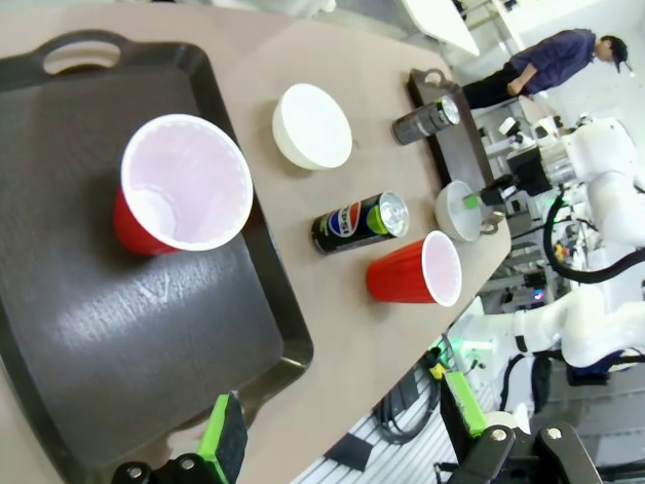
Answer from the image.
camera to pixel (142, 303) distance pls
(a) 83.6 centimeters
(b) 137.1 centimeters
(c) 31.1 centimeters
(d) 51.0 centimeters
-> c
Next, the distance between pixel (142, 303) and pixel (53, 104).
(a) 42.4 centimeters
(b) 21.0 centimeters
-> b
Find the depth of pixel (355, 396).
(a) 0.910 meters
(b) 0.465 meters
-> b
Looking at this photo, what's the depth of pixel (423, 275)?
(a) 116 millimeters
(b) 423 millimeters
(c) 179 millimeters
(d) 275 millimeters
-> b
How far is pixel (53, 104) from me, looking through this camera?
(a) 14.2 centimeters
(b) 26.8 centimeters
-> b
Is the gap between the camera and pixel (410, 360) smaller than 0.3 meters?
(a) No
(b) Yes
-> a
